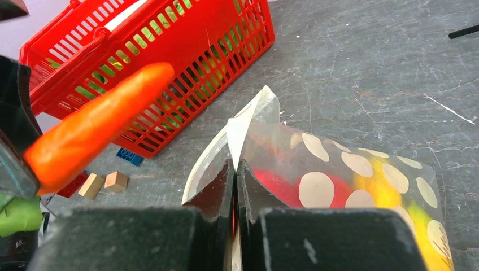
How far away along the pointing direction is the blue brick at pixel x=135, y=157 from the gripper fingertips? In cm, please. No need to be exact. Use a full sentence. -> Moving straight along its axis, the tool tip reaches the level of the blue brick at pixel x=135, y=157 after 21 cm.
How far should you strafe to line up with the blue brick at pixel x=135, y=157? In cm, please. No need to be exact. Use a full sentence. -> The lateral shift required before the jaws line up with the blue brick at pixel x=135, y=157 is 22 cm to the left.
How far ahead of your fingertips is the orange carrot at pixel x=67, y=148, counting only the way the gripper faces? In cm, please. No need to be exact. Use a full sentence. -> In the gripper's forward direction, the gap from the tips to the orange carrot at pixel x=67, y=148 measures 3 cm.
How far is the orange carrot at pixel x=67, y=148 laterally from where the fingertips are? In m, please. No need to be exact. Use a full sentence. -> In the left-right direction, the orange carrot at pixel x=67, y=148 is displaced from the claw by 0.13 m to the left.
